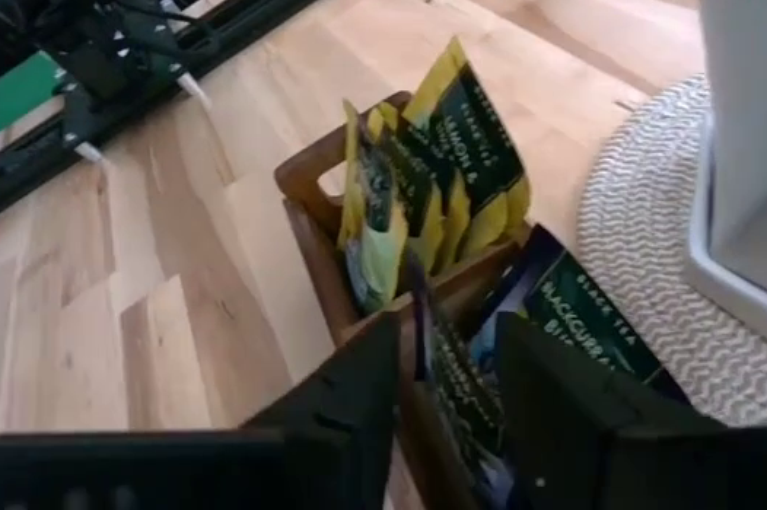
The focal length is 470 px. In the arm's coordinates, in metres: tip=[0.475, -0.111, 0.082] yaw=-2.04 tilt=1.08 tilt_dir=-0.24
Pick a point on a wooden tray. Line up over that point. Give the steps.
Wooden tray: pixel (464, 283)
Where the gripper would land: (529, 432)
Offset right in the picture ≈ -0.006 m
Offset up in the picture ≈ 0.036 m
Picture right, in the arm's axes = (cos(yaw), sin(yaw)) = (cos(-2.04), sin(-2.04)) = (-0.452, -0.892)
Picture up, in the arm's axes = (-sin(yaw), cos(yaw)) = (0.892, -0.452)
Move = offset right × picture right + offset up × picture up = -0.006 × (-0.452, -0.892) + 0.036 × (0.892, -0.452) = (0.035, -0.011) m
Goal = tip + move = (0.475, -0.111) + (0.035, -0.011) = (0.510, -0.122) m
Length of the move = √(0.035² + (-0.011)²) = 0.037 m
Lined up already (within 0.02 m)? 0.037 ≥ 0.02, so no
